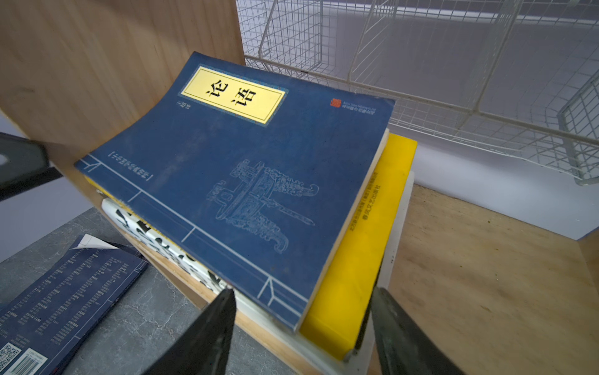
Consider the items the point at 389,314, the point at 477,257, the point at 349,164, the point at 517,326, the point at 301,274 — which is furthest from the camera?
the point at 477,257

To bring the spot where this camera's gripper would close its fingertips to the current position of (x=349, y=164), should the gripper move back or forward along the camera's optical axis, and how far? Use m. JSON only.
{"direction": "forward", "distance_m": 0.029}

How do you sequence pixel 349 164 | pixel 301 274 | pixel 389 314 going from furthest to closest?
pixel 349 164, pixel 301 274, pixel 389 314

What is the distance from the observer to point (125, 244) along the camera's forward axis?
1.405 feet

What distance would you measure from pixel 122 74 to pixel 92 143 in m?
0.05

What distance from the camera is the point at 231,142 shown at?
0.14 m

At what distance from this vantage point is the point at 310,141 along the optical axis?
5.30 inches

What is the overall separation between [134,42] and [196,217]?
0.14m

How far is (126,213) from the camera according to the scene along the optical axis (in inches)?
6.34

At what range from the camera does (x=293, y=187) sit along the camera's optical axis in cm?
11.9

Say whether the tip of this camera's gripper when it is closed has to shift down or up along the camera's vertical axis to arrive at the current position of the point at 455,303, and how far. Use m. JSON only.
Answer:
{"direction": "down", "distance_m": 0.036}

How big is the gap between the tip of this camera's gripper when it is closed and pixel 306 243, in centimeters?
2.3

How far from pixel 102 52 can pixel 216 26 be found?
0.348ft

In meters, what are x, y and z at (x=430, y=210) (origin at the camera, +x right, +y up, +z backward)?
(0.133, -0.029, -0.217)

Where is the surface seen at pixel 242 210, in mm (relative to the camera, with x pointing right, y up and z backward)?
(-33, -15, -115)

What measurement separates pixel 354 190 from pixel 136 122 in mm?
185

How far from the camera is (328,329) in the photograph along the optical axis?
9.1cm

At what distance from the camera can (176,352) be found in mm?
64

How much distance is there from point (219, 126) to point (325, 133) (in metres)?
0.08

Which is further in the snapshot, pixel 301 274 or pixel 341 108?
pixel 341 108

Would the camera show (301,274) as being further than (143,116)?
No

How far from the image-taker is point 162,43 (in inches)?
6.92

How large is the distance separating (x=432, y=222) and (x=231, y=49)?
0.28m

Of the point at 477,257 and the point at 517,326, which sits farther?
the point at 477,257

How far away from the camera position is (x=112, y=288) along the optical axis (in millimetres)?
353

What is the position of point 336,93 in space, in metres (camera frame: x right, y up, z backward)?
(0.024, 0.057, -0.148)

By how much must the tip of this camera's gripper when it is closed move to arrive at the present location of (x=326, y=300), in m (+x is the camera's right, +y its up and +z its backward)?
(0.012, -0.001, -0.002)
